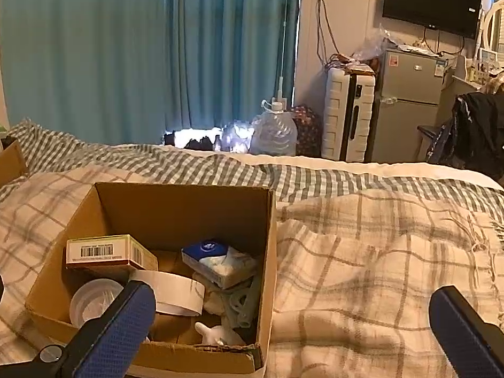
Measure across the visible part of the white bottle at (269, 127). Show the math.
Physical size ≈ 24.2 cm
Opposite edges: (253, 126), (296, 130)
Size in pixels = sqrt((296 - 253)^2 + (130 - 126)^2) = 43 px
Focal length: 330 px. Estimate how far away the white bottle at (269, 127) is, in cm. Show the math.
Depth = focal length * physical size / size in pixels = 330 * 24.2 / 43 = 185.7 cm
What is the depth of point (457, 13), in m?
1.891
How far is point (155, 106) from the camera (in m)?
2.063
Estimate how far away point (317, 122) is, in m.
2.144
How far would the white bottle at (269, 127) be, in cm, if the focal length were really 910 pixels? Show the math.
Depth = focal length * physical size / size in pixels = 910 * 24.2 / 43 = 512.1 cm
